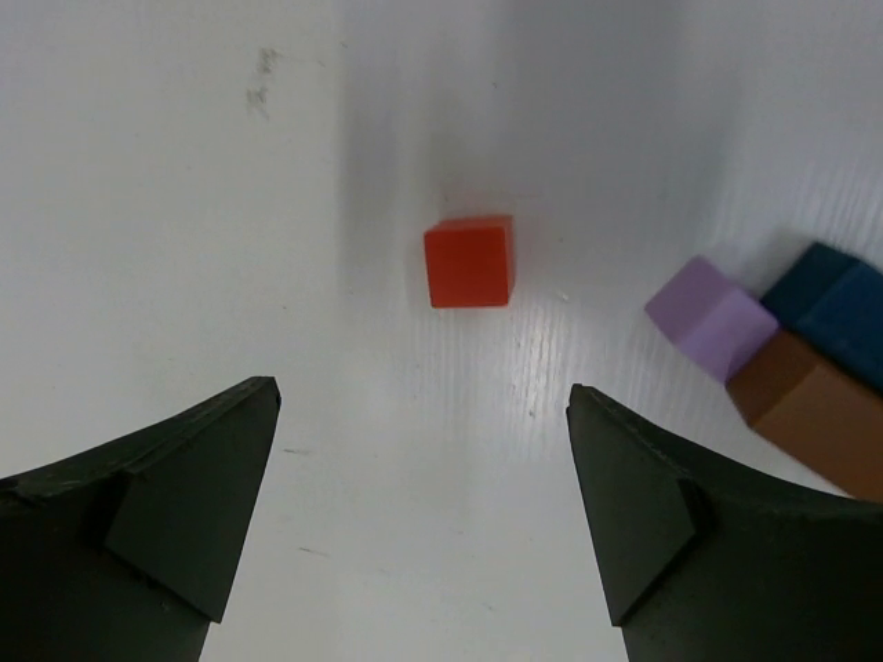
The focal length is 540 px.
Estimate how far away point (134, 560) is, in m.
0.083
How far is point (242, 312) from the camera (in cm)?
25.8
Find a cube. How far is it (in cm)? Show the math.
Position in the image: (471, 261)
Edges: (427, 263), (513, 260)
Apparent size = sqrt((513 - 427)**2 + (263 - 260)**2) = 86 px
True size ~ 3.1 cm
Depth = focal length * true size / apparent size = 540 * 3.1 / 86 = 19.5 cm
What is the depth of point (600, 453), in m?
0.121
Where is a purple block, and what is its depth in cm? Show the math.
Position in the image: (709, 317)
Edges: (672, 279), (750, 357)
Apparent size = sqrt((750 - 672)**2 + (357 - 279)**2) = 110 px
True size ~ 4.0 cm
Depth = focal length * true size / apparent size = 540 * 4.0 / 110 = 19.6 cm
